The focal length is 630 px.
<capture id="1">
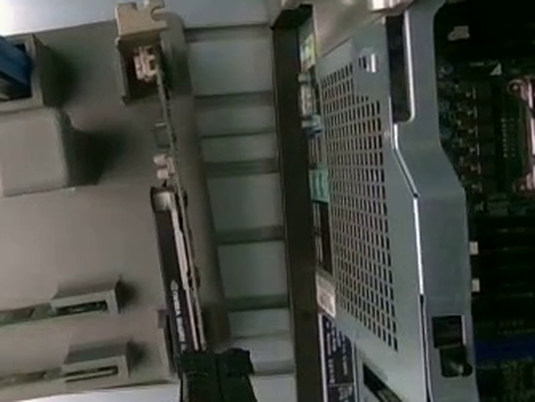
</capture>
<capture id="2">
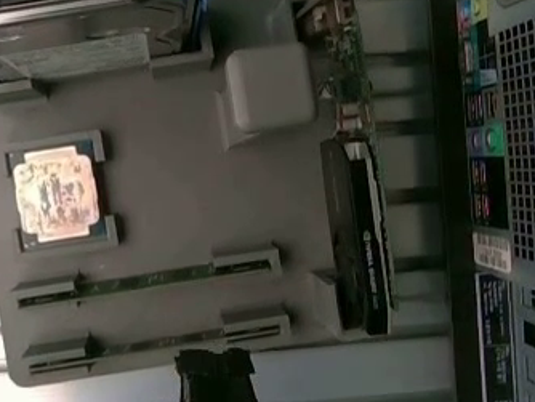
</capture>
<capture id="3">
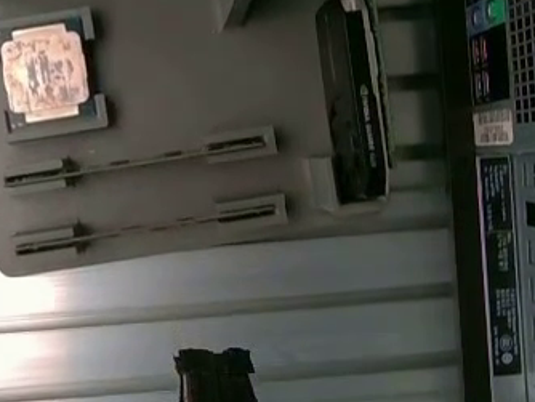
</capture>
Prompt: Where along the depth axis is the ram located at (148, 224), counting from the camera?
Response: Around 0.340 metres.

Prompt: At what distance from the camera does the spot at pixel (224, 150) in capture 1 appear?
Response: Around 0.366 metres.

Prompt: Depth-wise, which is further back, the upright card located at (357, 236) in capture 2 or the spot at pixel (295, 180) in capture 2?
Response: The spot at pixel (295, 180) in capture 2.

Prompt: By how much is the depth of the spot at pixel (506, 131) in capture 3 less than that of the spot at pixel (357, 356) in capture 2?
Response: 0.052 metres.

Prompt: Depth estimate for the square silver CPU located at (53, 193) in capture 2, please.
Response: Around 0.329 metres.

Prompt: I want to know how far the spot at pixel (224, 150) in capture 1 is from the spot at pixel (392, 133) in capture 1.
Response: Around 0.158 metres.

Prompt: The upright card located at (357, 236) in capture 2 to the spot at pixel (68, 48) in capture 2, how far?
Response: Around 0.152 metres.

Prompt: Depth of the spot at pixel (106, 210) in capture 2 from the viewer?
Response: Around 0.345 metres.

